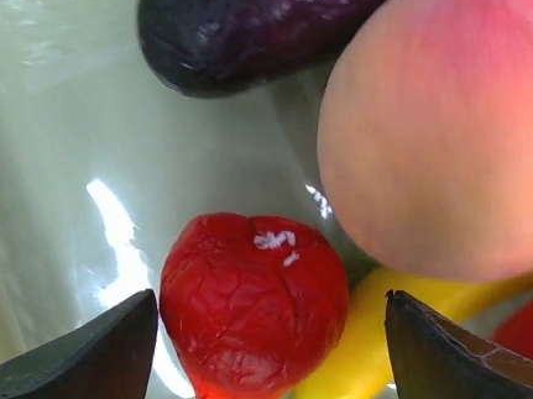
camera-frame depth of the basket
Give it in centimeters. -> 17.0 centimeters
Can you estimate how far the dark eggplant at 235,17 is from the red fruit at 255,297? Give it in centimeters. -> 7.2 centimeters
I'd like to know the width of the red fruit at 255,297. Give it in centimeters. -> 5.2 centimeters
